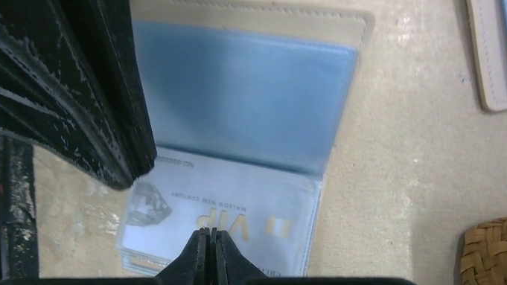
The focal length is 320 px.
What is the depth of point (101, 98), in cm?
8.6
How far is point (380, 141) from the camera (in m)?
0.16
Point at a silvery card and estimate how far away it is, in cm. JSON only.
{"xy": [199, 192], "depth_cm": 16.3}
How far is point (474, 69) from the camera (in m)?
0.15
